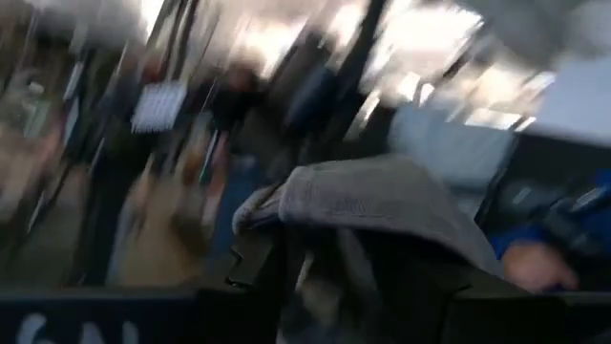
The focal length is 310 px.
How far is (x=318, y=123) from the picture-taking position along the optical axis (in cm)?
25.4

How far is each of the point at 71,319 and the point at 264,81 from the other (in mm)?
246

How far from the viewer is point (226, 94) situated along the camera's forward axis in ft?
0.879

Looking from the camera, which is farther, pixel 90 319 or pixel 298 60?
pixel 298 60

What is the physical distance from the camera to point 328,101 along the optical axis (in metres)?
0.248

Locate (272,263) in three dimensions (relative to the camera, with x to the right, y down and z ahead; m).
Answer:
(-0.008, 0.021, 0.073)

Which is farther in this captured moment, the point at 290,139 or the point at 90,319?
the point at 290,139

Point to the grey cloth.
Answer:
[371, 200]

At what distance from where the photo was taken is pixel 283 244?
0.278 feet

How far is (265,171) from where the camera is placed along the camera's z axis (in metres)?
0.250

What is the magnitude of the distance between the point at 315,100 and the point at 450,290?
0.659ft

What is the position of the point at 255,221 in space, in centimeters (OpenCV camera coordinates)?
(-1.5, 1.3, 8.9)

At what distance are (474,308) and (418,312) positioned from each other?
0.021 meters

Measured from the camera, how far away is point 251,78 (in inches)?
10.44

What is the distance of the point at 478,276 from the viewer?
0.064m

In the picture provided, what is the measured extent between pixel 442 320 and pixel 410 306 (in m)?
0.013

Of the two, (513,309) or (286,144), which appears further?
(286,144)

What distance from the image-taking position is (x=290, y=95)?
0.244 metres
